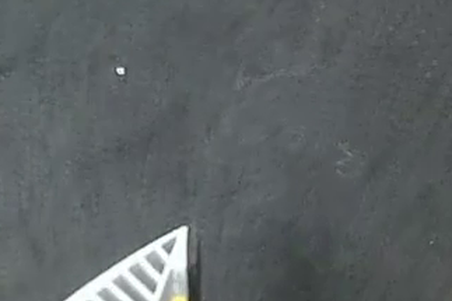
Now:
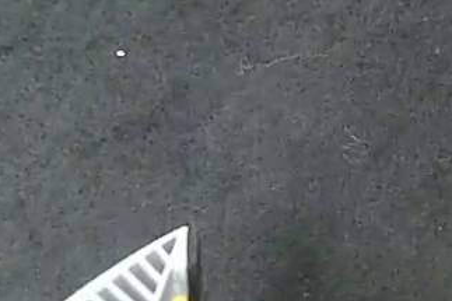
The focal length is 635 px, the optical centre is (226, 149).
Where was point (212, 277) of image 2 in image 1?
[210, 286]
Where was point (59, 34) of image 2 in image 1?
[61, 48]
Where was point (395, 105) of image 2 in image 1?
[392, 118]
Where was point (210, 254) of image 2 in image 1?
[209, 263]
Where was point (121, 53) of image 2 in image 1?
[121, 70]
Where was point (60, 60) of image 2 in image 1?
[63, 74]
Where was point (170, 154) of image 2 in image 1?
[170, 166]
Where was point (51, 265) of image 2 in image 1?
[53, 275]
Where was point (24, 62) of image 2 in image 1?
[27, 78]
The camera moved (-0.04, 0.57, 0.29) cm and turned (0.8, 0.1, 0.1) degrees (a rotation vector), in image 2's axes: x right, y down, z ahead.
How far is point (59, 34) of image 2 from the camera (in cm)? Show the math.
Match in image 1: (61, 48)
Lens distortion: small
Without the rotation = (61, 48) rotated by (-0.8, -0.1, -0.1) degrees = (60, 57)
Disparity in y = 57 − 34 = 23 px
Pixels from centre = 57 − 149 = -92 px
Depth = (focal length × move down − pixels from centre × move ahead) ÷ disparity = (635 × 0.57 − (-92) × 0.29) ÷ 23 = (361.95 − (-26.68)) ÷ 23 = 388.63 ÷ 23 = 16.9 cm
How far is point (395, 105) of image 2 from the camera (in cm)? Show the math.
Match in image 1: (392, 118)
Lens distortion: small
Without the rotation = (392, 118) rotated by (-0.8, -0.1, -0.1) degrees = (391, 127)
Disparity in y = 127 − 105 = 22 px
Pixels from centre = 127 − 149 = -22 px
Depth = (focal length × move down − pixels from centre × move ahead) ÷ disparity = (635 × 0.57 − (-22) × 0.29) ÷ 22 = (361.95 − (-6.38)) ÷ 22 = 368.33 ÷ 22 = 16.7 cm
